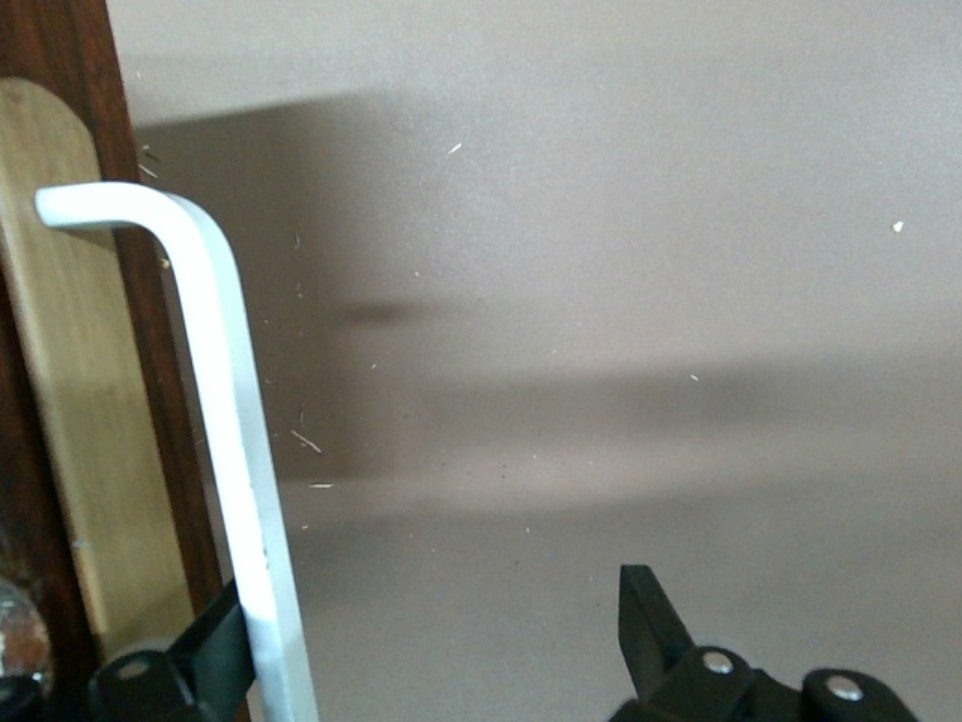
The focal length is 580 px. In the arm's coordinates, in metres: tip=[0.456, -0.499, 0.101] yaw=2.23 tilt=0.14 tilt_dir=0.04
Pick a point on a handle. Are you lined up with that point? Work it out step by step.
Handle: pixel (226, 420)
Spot straight below the gripper: (482, 452)
Error right in the image ≈ -0.038 m
Error up in the image ≈ 0.061 m
Image right, in the arm's axes = (cos(yaw), sin(yaw)) = (cos(2.23), sin(2.23)) = (-0.612, 0.790)
Image up, in the arm's axes = (-sin(yaw), cos(yaw)) = (-0.790, -0.612)
Move = error right · image right + error up · image up = -0.038 · (-0.612, 0.790) + 0.061 · (-0.790, -0.612) = (-0.025, -0.067) m
Target = tip + move = (0.456, -0.499) + (-0.025, -0.067) = (0.431, -0.566) m
Length of the move = √((-0.025)² + (-0.067)²) = 0.072 m
Lined up (within 0.02 m)? 0.072 ≥ 0.02, so no
